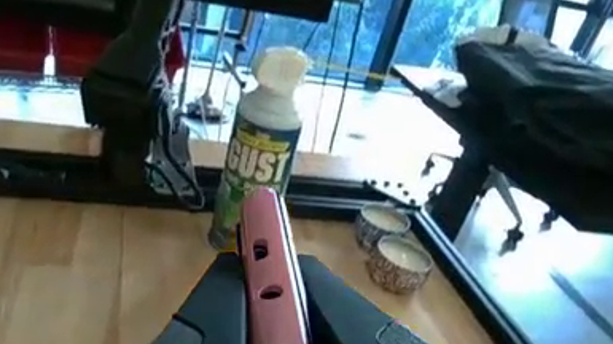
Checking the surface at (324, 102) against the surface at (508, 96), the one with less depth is the surface at (508, 96).
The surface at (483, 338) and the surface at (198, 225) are 31.4 centimetres apart.
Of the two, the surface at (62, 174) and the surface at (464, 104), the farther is the surface at (464, 104).
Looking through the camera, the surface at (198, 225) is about 56.6 centimetres away.
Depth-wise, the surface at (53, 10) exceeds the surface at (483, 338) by 24.8 centimetres.
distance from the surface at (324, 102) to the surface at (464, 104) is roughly 223.8 centimetres
